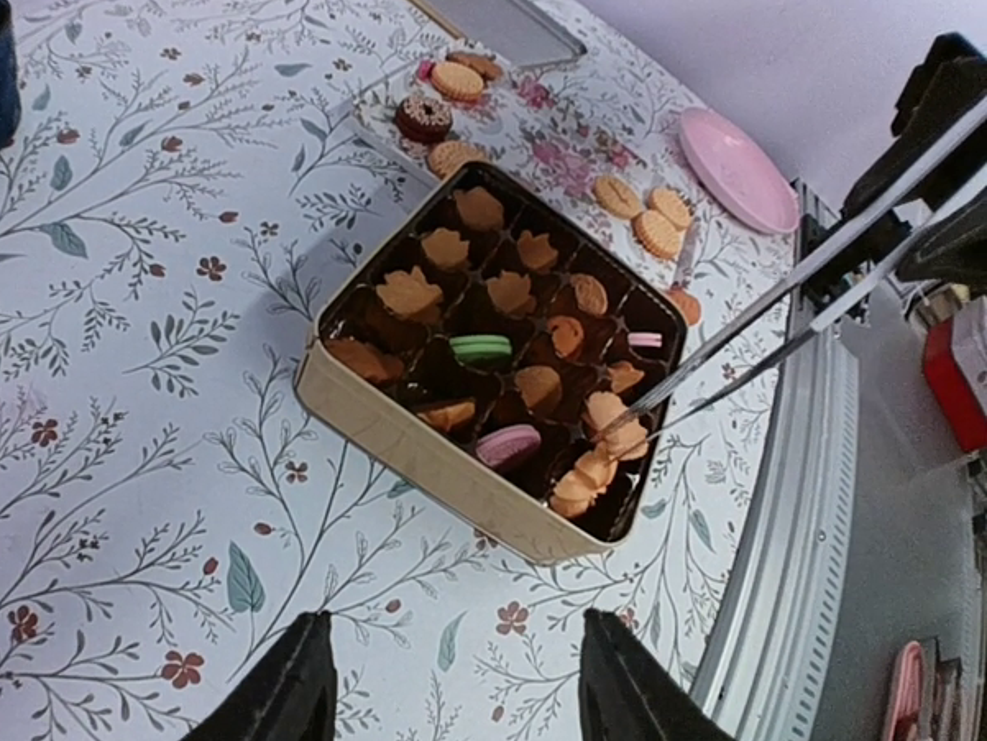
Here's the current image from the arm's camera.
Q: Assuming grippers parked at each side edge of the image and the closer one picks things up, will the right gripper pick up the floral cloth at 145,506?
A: No.
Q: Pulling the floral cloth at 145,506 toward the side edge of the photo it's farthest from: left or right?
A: Right.
